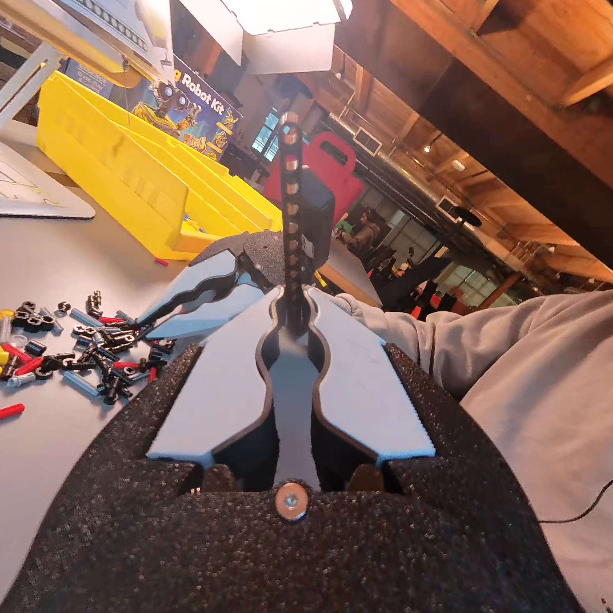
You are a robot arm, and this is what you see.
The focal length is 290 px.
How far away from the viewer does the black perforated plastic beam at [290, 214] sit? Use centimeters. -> 10.7 cm
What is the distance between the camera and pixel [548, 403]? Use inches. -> 11.5 in
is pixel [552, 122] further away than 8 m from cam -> no
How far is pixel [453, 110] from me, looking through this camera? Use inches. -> 140.4 in
